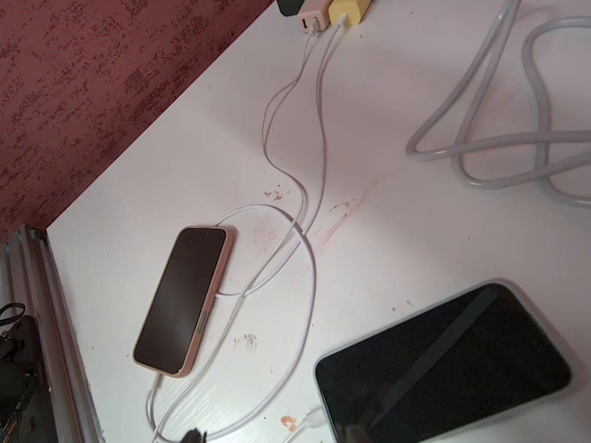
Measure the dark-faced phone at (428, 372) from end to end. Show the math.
Actual size ≈ 14.7 cm
Edges: (326, 410), (543, 330)
Apparent size = sqrt((543 - 326)^2 + (410 - 330)^2) = 231 px
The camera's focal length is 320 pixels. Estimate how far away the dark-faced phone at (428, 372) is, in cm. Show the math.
Depth = focal length * actual size / apparent size = 320 * 14.7 / 231 = 20.4 cm
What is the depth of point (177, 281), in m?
0.340
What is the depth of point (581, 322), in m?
0.201
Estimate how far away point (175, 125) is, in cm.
49.7
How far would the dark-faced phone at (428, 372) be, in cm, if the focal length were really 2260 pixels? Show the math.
Depth = focal length * actual size / apparent size = 2260 * 14.7 / 231 = 143.8 cm
